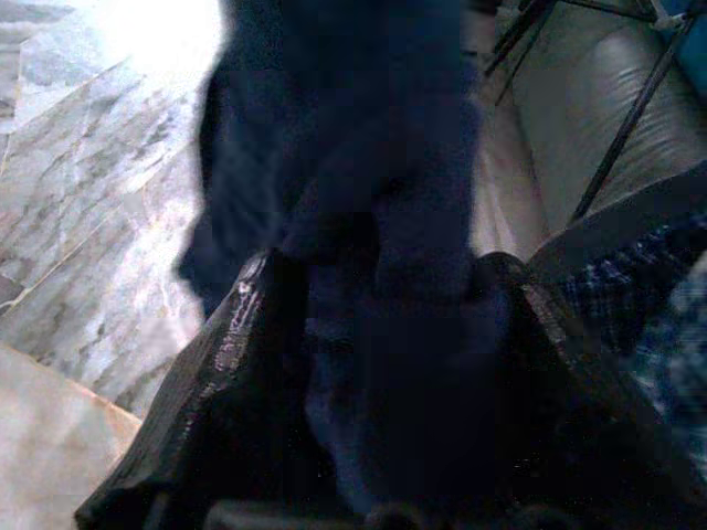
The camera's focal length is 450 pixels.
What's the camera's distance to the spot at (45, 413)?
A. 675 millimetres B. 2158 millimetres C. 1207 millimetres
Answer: A
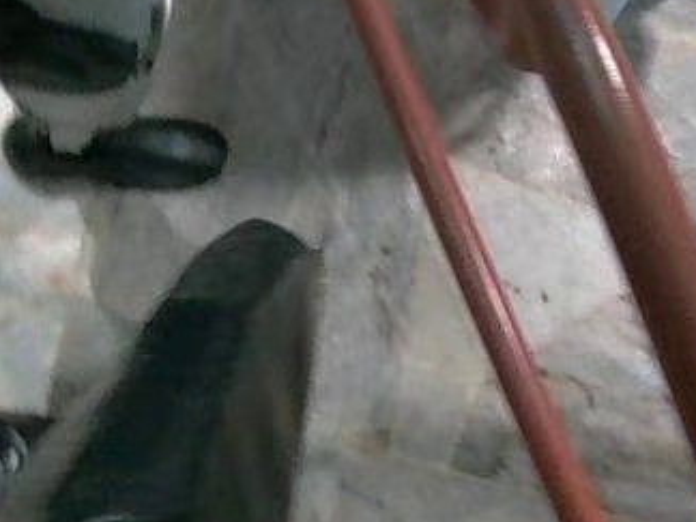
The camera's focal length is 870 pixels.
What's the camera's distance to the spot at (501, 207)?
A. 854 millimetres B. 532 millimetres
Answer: A
